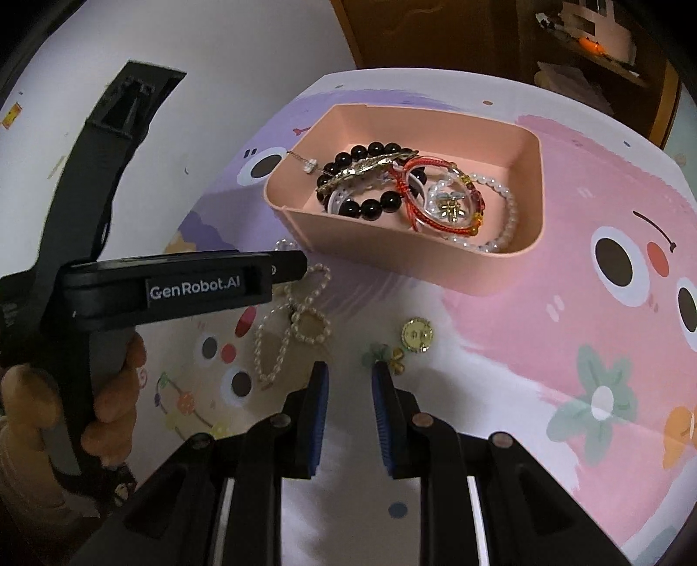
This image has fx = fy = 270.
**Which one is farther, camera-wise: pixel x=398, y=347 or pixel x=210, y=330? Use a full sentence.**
Of pixel x=398, y=347 and pixel x=210, y=330, the one sitting further away is pixel x=210, y=330.

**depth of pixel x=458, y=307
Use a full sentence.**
The estimated depth of pixel x=458, y=307 from the camera is 14.7 cm.

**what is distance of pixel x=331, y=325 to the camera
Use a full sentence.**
Pixel x=331, y=325 appears at a camera distance of 16.5 cm.

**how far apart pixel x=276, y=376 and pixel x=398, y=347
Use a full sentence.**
In the real scene, pixel x=276, y=376 and pixel x=398, y=347 are separated by 7.9 cm, point to point.

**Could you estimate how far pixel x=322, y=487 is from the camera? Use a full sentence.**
Pixel x=322, y=487 is at a depth of 12.5 cm.

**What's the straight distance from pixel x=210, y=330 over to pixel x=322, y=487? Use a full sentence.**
A straight line from pixel x=210, y=330 to pixel x=322, y=487 would be 14.3 cm long.

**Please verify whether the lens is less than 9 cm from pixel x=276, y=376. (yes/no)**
no

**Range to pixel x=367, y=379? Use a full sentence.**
Along the camera's viewing axis, pixel x=367, y=379 is 14.6 cm out.

